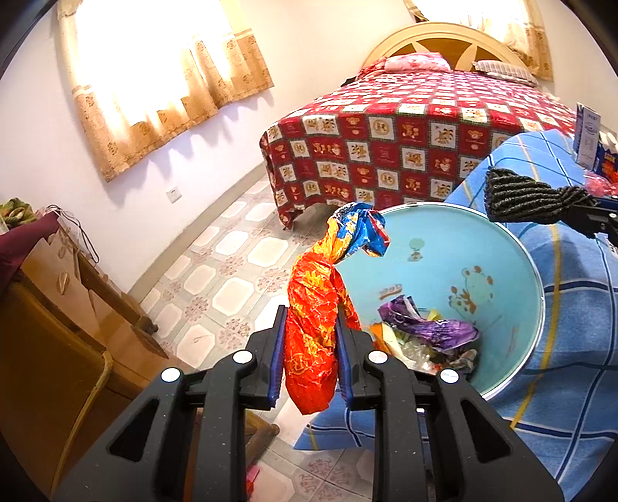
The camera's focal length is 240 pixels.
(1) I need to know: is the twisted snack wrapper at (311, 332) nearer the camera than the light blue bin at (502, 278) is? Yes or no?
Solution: yes
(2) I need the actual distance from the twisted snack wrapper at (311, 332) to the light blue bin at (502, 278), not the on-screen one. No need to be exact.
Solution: 0.23m
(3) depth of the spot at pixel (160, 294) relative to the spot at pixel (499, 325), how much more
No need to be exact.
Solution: 1.04m
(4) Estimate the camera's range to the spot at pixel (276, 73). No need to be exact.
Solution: 1.74m
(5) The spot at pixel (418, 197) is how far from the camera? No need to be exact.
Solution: 0.76m
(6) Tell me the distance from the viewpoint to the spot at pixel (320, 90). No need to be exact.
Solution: 2.34m
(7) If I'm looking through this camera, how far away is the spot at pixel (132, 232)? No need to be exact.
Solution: 1.14m
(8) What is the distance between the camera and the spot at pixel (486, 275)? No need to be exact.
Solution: 0.23m
